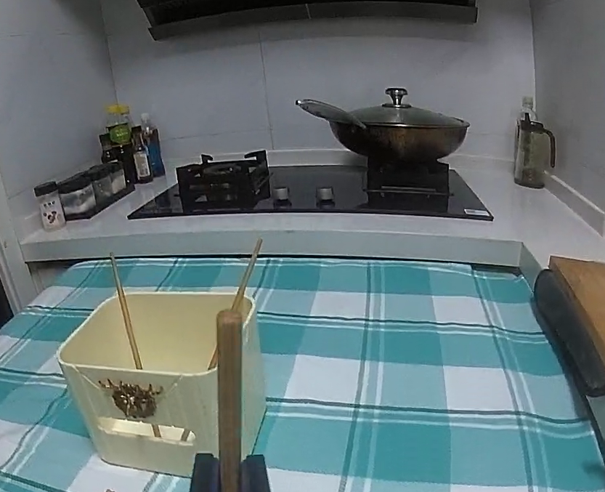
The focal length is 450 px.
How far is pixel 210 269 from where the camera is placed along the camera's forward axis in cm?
76.4

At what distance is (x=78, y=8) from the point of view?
1.069 meters

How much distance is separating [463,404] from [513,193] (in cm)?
73.0

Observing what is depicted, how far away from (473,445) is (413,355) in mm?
157

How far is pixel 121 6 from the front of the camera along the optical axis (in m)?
1.191

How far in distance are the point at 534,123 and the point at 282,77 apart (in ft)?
2.299

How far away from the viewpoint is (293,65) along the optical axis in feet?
4.004

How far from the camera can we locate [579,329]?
1.492ft

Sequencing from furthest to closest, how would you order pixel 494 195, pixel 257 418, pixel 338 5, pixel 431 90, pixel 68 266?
pixel 431 90 > pixel 338 5 > pixel 494 195 > pixel 68 266 > pixel 257 418

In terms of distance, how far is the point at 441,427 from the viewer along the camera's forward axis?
405mm

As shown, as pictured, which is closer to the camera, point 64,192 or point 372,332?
point 372,332

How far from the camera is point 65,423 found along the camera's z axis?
0.416m

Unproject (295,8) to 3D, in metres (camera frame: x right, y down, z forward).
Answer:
(0.007, -0.640, 1.077)

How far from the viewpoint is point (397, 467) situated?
0.361 m

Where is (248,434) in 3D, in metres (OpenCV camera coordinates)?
(-0.046, 0.168, 0.372)

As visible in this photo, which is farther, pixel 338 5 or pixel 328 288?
pixel 338 5

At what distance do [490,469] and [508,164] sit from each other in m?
1.073
